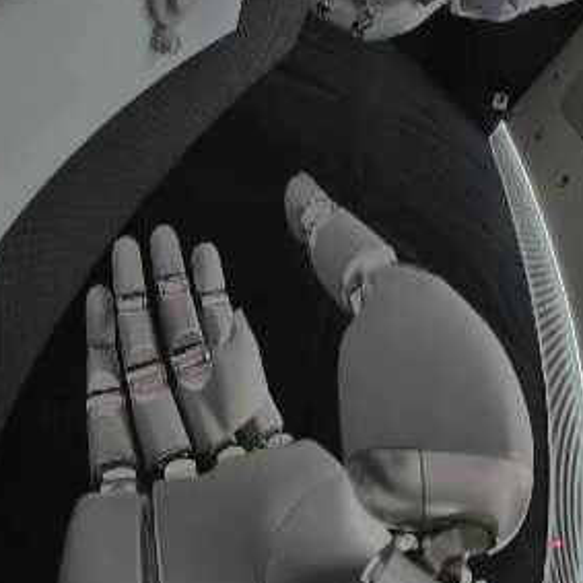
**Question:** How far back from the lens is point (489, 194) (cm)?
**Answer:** Depth: 115.9cm.

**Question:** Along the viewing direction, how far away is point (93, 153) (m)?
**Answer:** That's 0.183m.

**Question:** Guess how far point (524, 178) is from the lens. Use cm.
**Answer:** Somewhere near 115.6cm.

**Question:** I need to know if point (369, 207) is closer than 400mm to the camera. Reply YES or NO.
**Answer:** NO

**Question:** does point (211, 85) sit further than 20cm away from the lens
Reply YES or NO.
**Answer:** YES

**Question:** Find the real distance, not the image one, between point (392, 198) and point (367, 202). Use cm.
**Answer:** 11.5cm or so.

